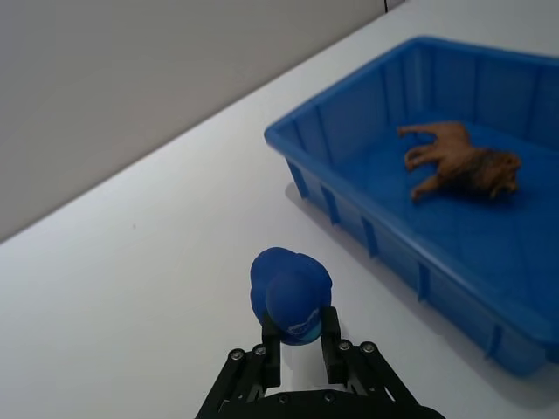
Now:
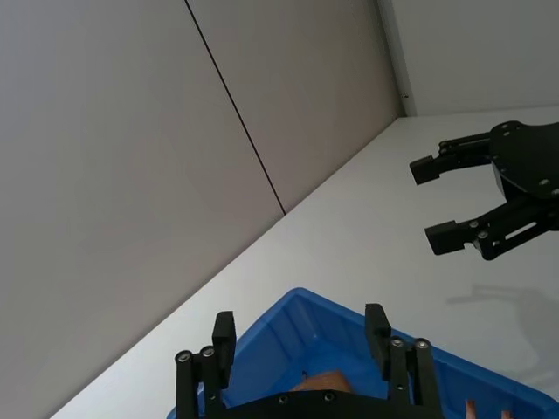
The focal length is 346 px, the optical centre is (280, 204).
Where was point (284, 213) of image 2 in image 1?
[386, 10]
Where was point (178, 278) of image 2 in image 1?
[262, 55]
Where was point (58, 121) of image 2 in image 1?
out of view
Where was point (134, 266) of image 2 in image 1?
[220, 25]
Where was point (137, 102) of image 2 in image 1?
out of view
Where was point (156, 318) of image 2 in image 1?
[236, 93]
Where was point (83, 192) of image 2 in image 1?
out of view
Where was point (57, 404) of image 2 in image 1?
[142, 149]
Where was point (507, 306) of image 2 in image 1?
out of view
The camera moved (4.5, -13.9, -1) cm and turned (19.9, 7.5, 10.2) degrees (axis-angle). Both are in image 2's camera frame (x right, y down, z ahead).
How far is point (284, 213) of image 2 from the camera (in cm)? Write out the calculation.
In image 1: (386, 10)
Lens distortion: small
Without the rotation = (386, 10) rotated by (-19.9, -7.5, -10.2) degrees = (308, 140)
Parallax in y = 140 - 213 = -73 px
Pixels from centre = 140 - 204 = -64 px
Depth = (focal length * move down - pixels from centre * move ahead) / parallax = (346 * (-13.9) - (-64) * (-1)) / (-73) = (-4809.4 - 64) / (-73) = -4873.4 / (-73) = 66.8 cm
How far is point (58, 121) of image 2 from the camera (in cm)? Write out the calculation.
In image 1: out of view, so can't triangulate
Depth by eye ≈ 41.8 cm
